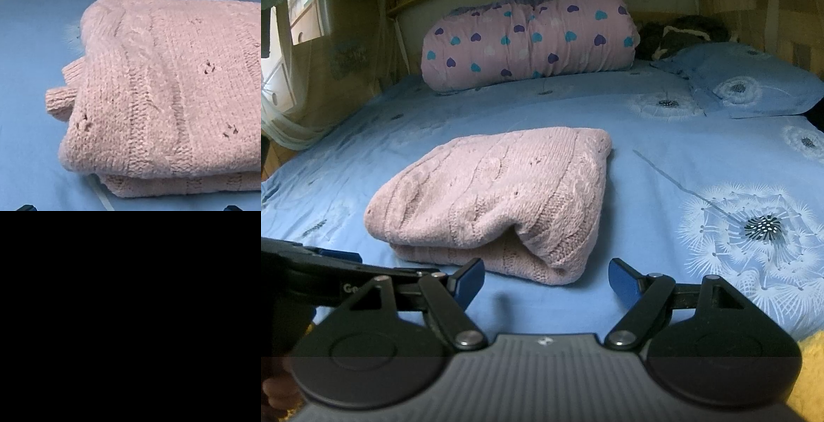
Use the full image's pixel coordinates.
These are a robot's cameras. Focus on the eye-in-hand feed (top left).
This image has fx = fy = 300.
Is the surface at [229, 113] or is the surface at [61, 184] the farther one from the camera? the surface at [61, 184]
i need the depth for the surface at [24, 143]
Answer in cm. 20.5 centimetres
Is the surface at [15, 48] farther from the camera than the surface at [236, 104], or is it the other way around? the surface at [15, 48]
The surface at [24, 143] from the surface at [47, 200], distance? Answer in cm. 5.3 centimetres
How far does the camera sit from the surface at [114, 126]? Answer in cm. 13.6 centimetres
